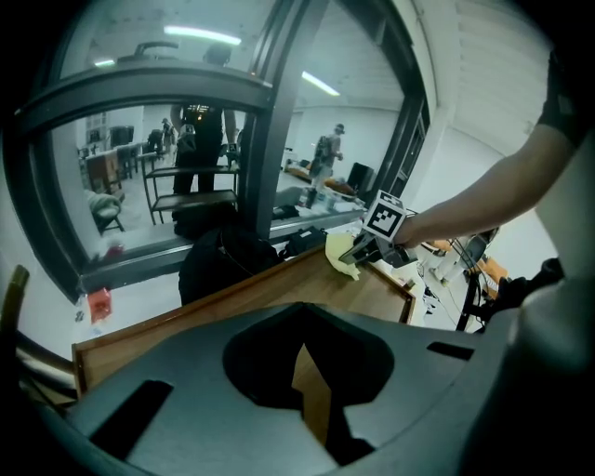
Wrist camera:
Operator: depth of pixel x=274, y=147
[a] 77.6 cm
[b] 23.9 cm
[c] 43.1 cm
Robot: [c]
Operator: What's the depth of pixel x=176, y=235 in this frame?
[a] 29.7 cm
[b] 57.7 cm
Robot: [b]
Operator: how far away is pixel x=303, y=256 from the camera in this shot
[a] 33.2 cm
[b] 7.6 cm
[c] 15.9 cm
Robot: [a]
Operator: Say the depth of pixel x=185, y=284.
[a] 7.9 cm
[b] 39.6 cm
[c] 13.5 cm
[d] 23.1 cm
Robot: [b]
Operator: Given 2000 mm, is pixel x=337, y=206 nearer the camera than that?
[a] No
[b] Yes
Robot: [b]
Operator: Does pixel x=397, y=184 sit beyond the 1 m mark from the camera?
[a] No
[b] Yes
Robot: [b]
